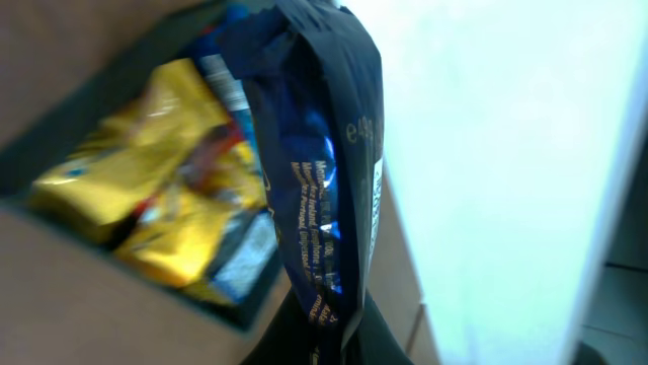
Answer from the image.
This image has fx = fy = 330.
- I'd like the distance from the camera to the surface at (x=272, y=329). Measure in millimetres. Format: JSON
- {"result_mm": 66}
- is the surface at (x=221, y=275) further away than 700mm from cam
Format: JSON
- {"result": false}
- Quick sanity check: the surface at (x=462, y=289) more than 600mm out from the camera? Format: JSON
- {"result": true}
- Compute the depth of the surface at (x=123, y=150) in camera coordinates. Measure in millimetres. Format: JSON
- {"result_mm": 188}
- Tell me how far it is between the surface at (x=462, y=289) and the surface at (x=426, y=308). Measure in millimetres. Format: JSON
- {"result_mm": 208}
- In this photo, does the surface at (x=397, y=226) lie less than 500mm from the point the shot was taken from? Format: JSON
- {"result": false}
- Compute the depth of the surface at (x=215, y=240) in camera coordinates. Measure in millimetres. Format: JSON
- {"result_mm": 246}
